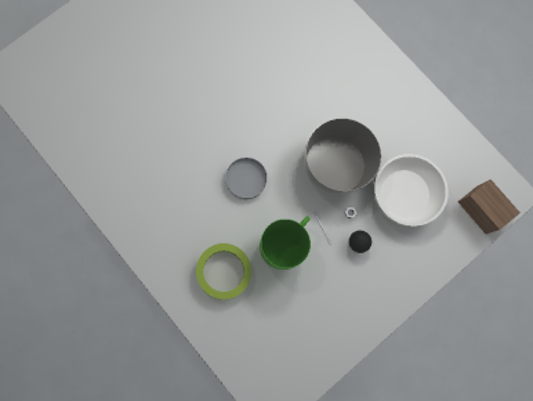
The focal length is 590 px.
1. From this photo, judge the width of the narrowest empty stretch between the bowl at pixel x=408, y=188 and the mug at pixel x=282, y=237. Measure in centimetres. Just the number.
13.2
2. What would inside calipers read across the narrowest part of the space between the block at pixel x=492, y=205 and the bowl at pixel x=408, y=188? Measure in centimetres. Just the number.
3.5
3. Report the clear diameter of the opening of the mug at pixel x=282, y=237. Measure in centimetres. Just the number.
8.6
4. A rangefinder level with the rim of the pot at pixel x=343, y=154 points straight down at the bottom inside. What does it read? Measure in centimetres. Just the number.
7.8
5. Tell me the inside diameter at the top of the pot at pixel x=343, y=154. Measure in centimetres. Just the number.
13.7
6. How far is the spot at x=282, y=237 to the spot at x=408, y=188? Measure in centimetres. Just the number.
26.3
